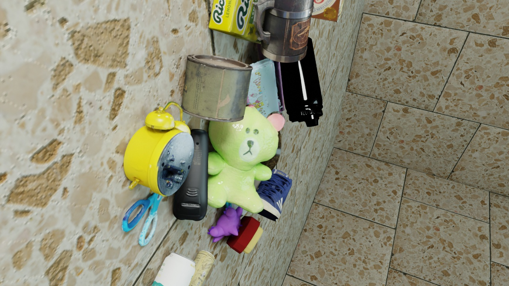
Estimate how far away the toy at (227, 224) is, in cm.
81.5
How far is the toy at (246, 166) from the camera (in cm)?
65.9
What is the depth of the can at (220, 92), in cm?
50.2
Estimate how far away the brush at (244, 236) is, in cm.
86.9
